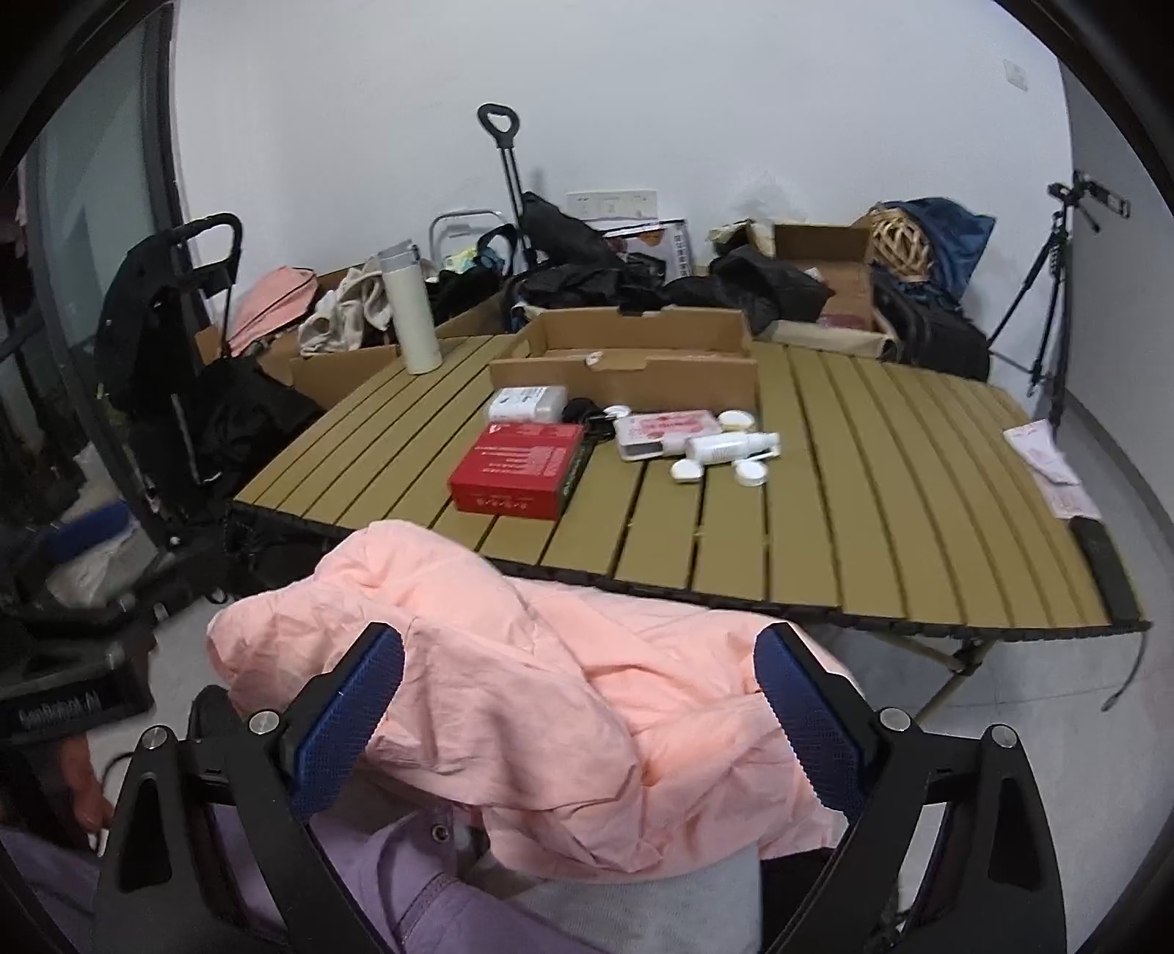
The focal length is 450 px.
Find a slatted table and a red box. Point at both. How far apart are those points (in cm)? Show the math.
Slatted table: pixel (881, 514), depth ≈ 34.9 cm
Red box: pixel (518, 470), depth ≈ 39.7 cm
Offset across the image ≈ 33.5 cm
Depth offset = 39.7 - 34.9 = 4.8 cm
Straight-line distance = sqrt(offset across the image^2 + depth offset^2) = sqrt(33.5^2 + 4.8^2) = 33.8 cm
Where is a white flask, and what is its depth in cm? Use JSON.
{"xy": [412, 309], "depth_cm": 64.1}
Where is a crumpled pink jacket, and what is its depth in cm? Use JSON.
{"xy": [558, 705], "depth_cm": 16.7}
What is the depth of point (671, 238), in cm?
100.2
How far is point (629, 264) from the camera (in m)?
1.050
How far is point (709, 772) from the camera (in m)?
0.174
